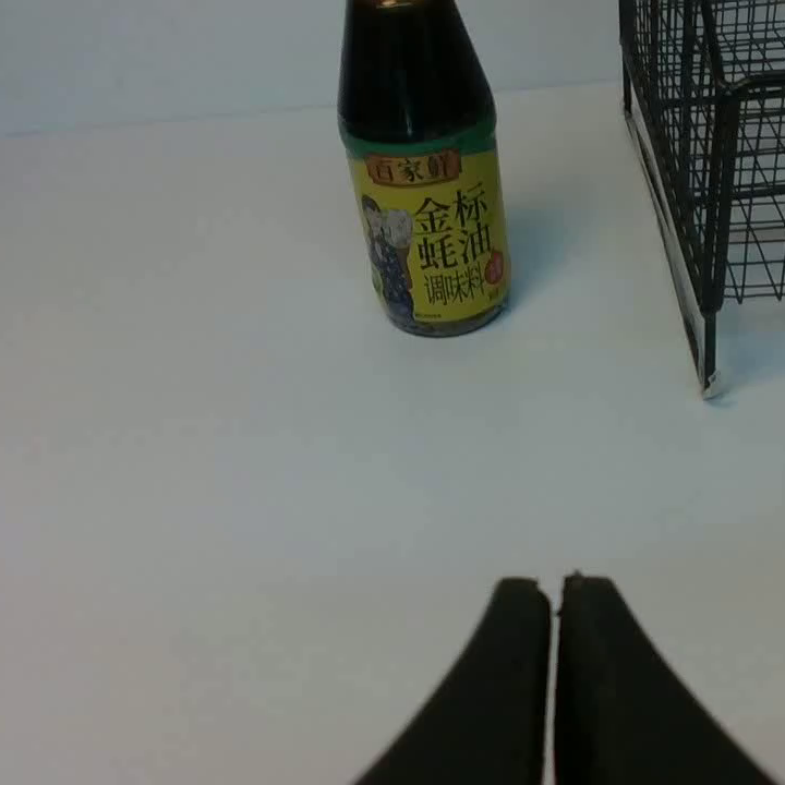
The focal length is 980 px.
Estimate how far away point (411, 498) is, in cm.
31.8
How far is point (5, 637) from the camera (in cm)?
28.5
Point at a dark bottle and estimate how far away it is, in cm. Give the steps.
Location: (414, 91)
Edge pixels: (351, 172), (496, 158)
Span in pixels = sqrt((496 - 351)^2 + (172 - 158)^2) = 146 px
Real span: about 5.1 cm
Distance from the camera = focal length * real span / span in pixels = 980 * 5.1 / 146 = 34.2 cm
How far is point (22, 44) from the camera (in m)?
0.511
